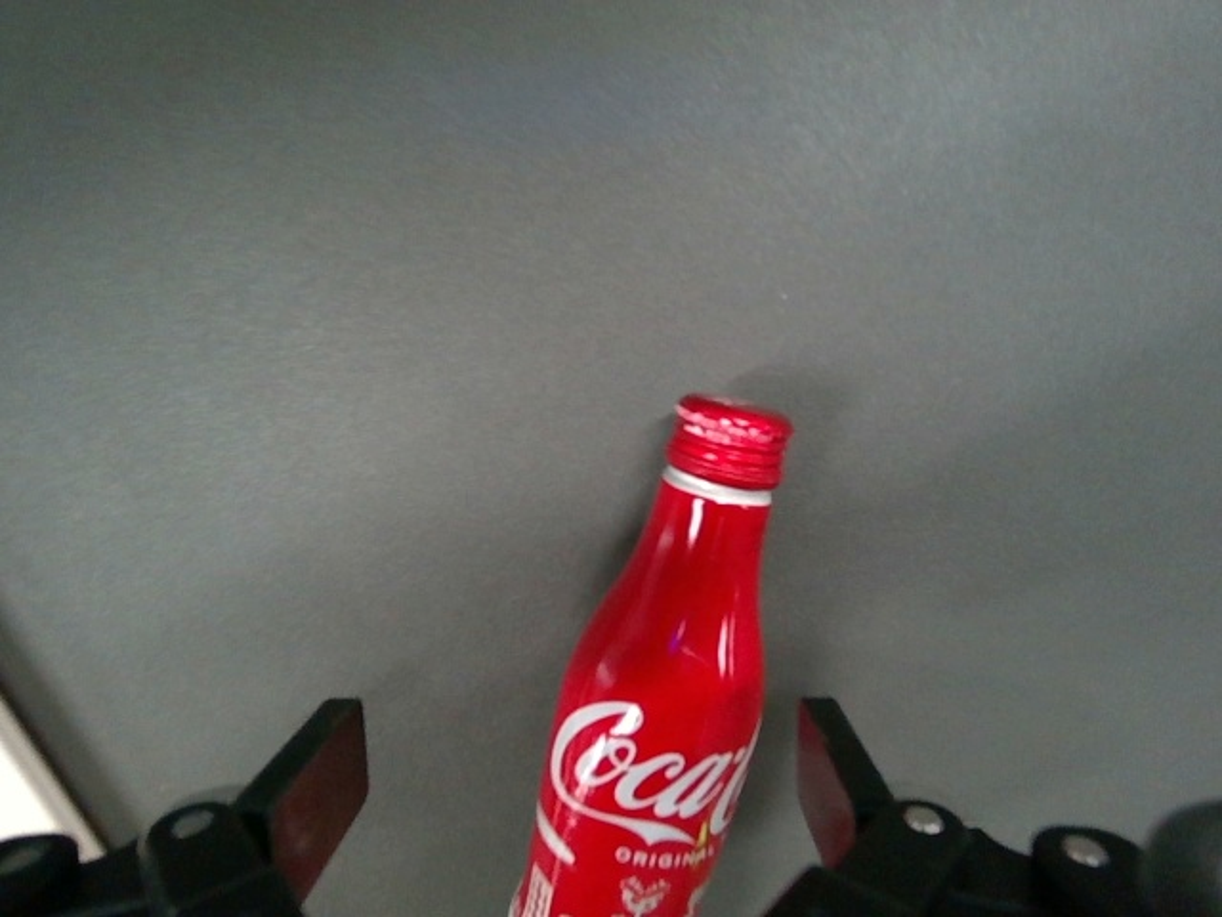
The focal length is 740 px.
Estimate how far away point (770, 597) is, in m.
0.211
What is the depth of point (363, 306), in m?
0.200
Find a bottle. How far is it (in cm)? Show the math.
Location: (659, 707)
Opposite edges: (576, 647), (762, 690)
Size in pixels = sqrt((762 - 576)^2 + (690 - 647)^2) = 191 px
Actual size: about 4.6 cm
Depth = focal length * actual size / size in pixels = 740 * 4.6 / 191 = 17.8 cm
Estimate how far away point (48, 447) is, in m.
0.211
